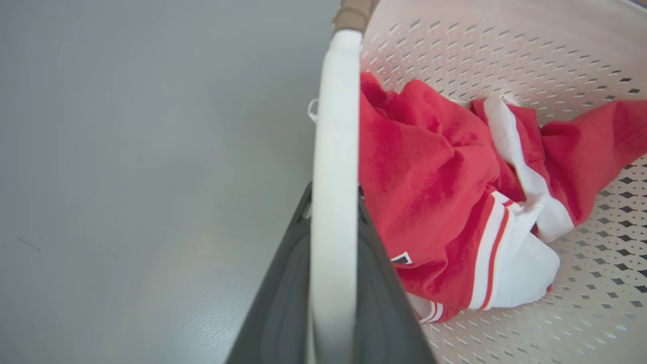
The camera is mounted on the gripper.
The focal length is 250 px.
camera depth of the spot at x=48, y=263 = 192 millimetres
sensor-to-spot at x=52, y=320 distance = 188 millimetres
